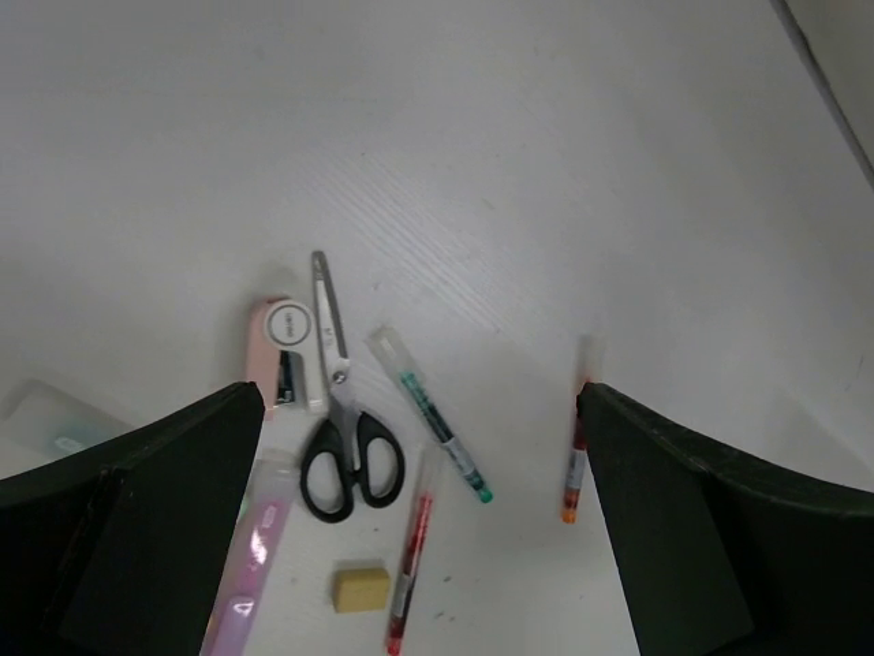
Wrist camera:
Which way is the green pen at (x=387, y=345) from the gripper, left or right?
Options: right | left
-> left
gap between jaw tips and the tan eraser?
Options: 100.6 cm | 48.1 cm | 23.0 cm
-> 23.0 cm
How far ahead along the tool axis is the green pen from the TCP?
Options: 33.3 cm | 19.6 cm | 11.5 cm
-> 11.5 cm
